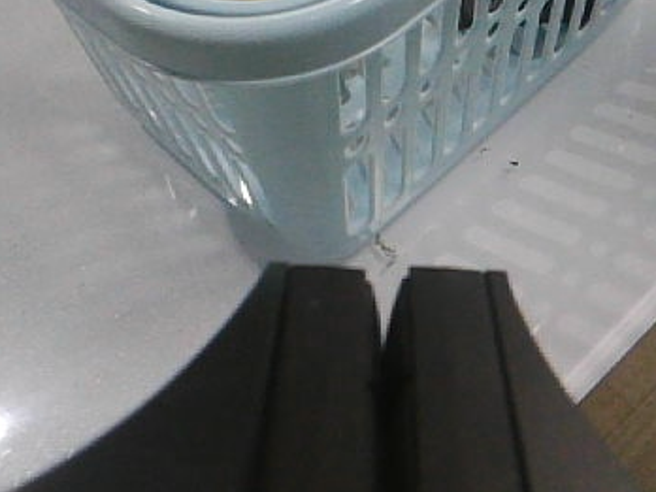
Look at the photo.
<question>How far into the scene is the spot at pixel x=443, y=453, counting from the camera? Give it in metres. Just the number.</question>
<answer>0.081</answer>
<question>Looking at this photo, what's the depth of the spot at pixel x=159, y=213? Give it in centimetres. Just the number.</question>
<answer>44.1</answer>
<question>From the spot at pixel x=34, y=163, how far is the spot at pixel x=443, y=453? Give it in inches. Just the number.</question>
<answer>16.4</answer>
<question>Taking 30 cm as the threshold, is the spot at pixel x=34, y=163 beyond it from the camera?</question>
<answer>yes</answer>
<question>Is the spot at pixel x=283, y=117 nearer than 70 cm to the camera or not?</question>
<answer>yes</answer>
